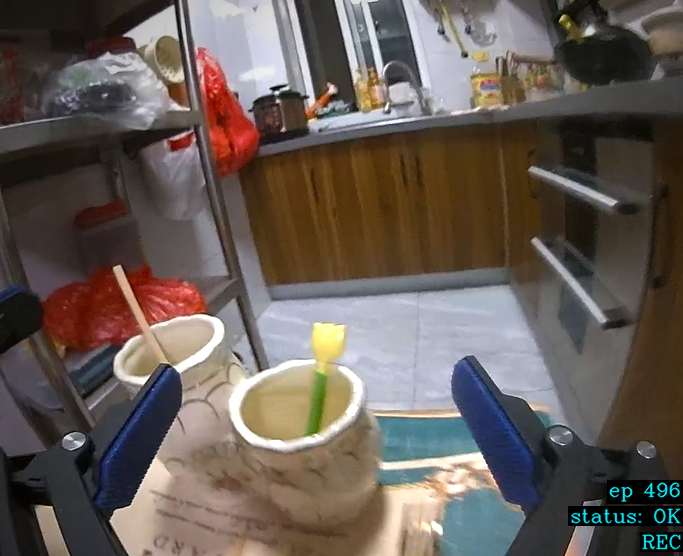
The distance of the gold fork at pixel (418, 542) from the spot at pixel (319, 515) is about 0.069 m.
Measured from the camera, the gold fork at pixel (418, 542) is 0.177 m away.
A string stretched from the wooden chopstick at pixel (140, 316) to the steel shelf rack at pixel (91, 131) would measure 0.410 m.
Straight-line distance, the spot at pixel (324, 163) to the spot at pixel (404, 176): 0.356 m.
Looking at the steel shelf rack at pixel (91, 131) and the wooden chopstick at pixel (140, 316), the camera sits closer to the wooden chopstick.
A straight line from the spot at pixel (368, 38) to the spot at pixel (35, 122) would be 2.023 m long.
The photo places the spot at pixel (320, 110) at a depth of 1.982 m.
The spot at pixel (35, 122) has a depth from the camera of 0.314 m.
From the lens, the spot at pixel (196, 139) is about 0.740 m away.
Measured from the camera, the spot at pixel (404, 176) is 1.442 m away.
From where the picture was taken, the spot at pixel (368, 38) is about 1.785 m away.
